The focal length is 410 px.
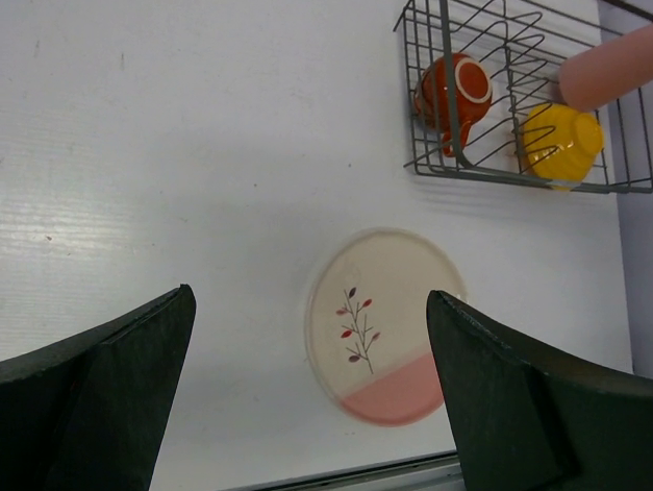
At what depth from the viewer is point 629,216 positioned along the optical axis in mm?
667

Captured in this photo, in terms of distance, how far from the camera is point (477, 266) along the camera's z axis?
516mm

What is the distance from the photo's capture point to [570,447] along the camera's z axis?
6.2 cm

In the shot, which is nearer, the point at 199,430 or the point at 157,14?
the point at 199,430

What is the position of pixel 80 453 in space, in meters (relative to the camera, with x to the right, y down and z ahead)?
(-0.050, 0.042, 0.081)

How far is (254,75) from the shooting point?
422mm

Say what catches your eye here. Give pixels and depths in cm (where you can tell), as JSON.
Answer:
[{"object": "small red-orange cup", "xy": [468, 84], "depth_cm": 43.2}, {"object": "white desk", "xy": [149, 152], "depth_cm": 36.8}, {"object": "rectangular black wire dish rack", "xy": [443, 27]}, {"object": "yellow bowl", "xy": [556, 142], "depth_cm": 51.8}, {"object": "pink segment", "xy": [400, 396], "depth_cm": 43.8}]

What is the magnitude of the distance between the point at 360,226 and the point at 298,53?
0.202 m

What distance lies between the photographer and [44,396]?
0.071 metres

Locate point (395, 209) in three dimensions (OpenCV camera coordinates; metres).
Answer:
(0.080, -0.042, 0.473)

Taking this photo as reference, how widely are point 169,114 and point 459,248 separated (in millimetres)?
361

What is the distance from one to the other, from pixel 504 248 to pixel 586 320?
188 millimetres

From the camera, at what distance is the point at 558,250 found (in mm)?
585

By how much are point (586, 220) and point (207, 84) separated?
1.887ft

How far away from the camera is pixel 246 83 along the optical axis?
1.368 ft

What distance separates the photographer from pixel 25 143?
32.9 cm

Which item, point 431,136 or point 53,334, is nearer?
point 53,334

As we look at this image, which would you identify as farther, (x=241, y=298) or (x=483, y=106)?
(x=483, y=106)
